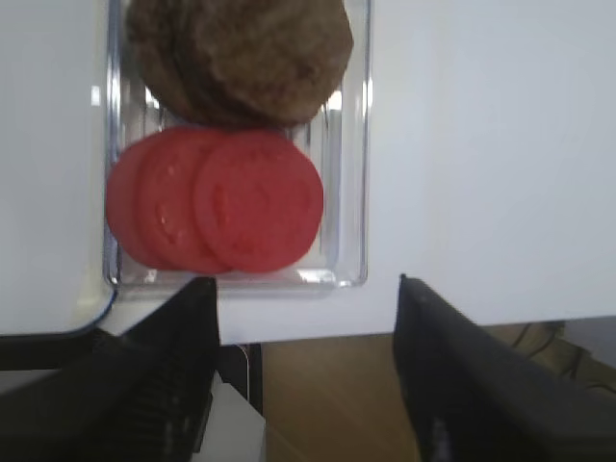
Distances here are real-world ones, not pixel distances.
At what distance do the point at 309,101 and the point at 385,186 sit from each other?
79mm

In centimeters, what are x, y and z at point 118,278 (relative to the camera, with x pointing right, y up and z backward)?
(-10.7, -3.5, -26.4)

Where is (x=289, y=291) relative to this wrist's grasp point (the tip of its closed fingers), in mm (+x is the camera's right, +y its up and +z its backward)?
(-13, -21, -167)

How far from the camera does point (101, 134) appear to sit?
0.27m

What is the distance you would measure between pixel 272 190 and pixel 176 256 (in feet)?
0.21

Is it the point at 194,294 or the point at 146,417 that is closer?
the point at 146,417

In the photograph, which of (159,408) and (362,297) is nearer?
(159,408)

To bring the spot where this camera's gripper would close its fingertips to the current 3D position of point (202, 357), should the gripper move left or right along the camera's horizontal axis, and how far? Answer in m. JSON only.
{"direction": "left", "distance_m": 0.024}

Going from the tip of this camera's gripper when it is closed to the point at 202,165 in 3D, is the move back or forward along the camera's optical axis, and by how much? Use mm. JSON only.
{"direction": "forward", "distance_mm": 116}

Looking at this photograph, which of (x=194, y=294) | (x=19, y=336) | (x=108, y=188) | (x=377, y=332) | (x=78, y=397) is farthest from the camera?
(x=377, y=332)

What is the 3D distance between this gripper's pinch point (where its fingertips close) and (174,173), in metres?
0.14

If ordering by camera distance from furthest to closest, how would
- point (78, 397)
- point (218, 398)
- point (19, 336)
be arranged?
point (218, 398) > point (19, 336) > point (78, 397)

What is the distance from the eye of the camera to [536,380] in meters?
0.07

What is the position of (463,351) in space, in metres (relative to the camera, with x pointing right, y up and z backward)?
(0.026, -0.023, -0.082)

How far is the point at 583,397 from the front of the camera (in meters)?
0.07

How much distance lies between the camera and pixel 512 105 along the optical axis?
0.31 m

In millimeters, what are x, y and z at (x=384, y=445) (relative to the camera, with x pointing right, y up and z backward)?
(159, -493, -1021)

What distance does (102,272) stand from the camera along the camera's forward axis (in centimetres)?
26.9

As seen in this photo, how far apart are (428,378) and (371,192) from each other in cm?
20.6

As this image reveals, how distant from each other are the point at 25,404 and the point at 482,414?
0.06 metres

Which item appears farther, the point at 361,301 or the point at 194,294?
the point at 361,301

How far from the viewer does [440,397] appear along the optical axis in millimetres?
89

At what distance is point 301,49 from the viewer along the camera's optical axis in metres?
0.25

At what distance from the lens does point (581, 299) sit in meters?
0.31

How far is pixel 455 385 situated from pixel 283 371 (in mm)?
952

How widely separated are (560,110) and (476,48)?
0.226 ft

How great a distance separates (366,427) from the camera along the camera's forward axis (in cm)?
101.4
